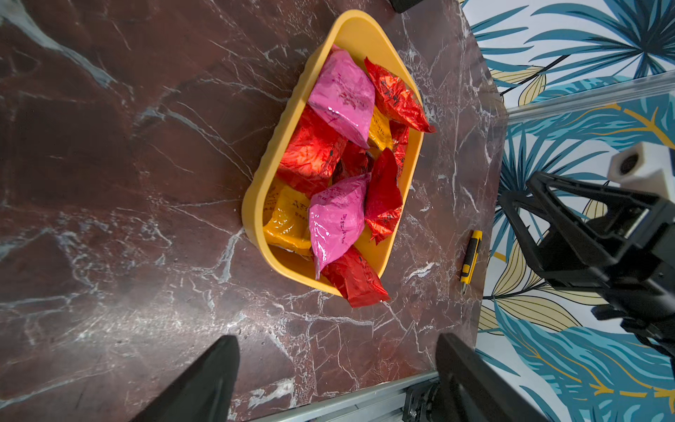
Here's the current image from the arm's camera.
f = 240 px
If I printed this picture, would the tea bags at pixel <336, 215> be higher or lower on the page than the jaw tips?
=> higher
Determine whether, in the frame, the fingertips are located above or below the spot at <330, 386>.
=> above
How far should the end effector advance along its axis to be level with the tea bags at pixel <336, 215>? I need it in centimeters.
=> about 10.3 cm
